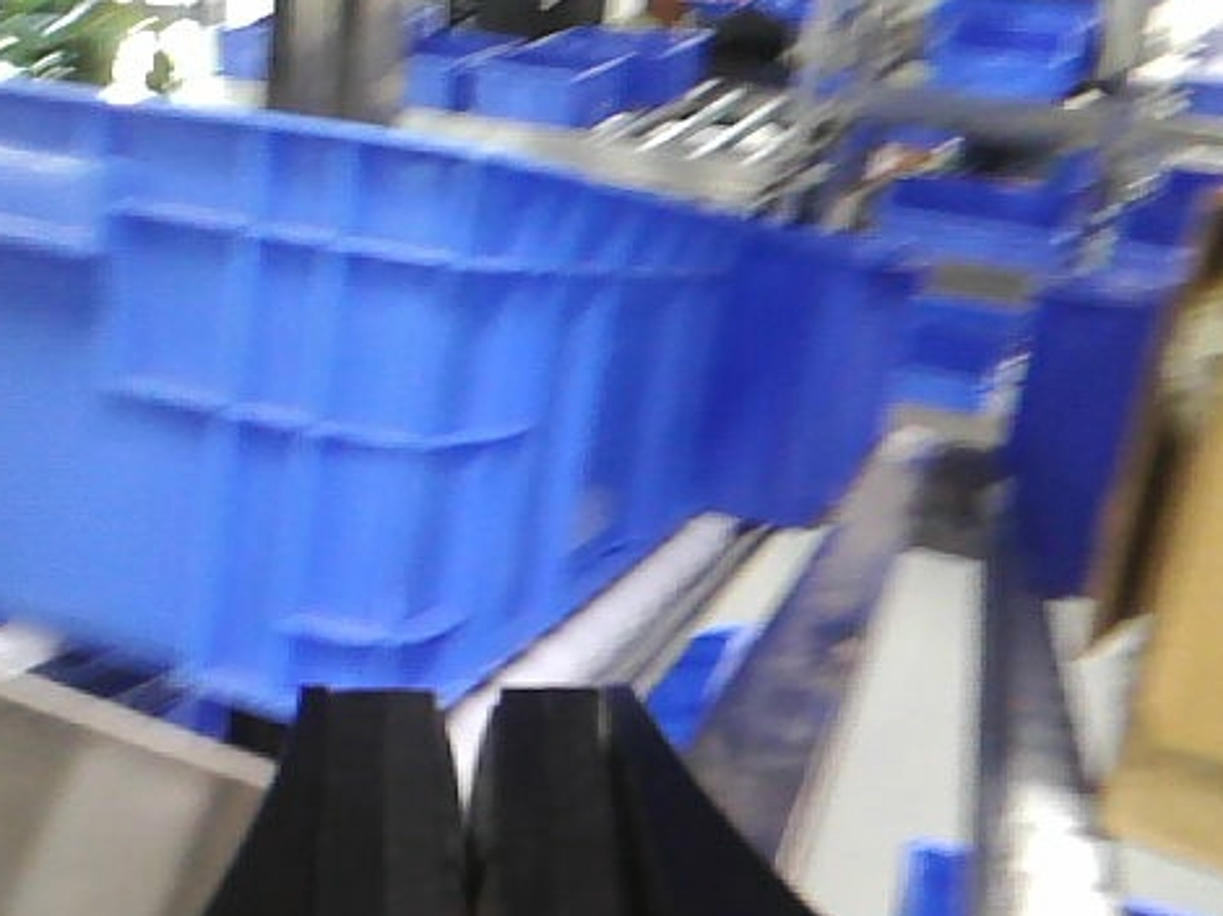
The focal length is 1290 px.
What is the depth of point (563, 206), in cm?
40.3
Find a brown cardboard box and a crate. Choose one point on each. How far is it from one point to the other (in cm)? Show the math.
Brown cardboard box: at (1203, 524), depth ≈ 38.7 cm
Crate: at (271, 402), depth ≈ 37.5 cm
Gap in the image plane ≈ 27.8 cm
Depth gap = 38.7 − 37.5 = 1.2 cm
Straight-line distance = √(gap in the image plane² + depth gap²) = √(27.8² + 1.2²) = 27.8 cm
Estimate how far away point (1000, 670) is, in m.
0.58
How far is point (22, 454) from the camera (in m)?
0.41
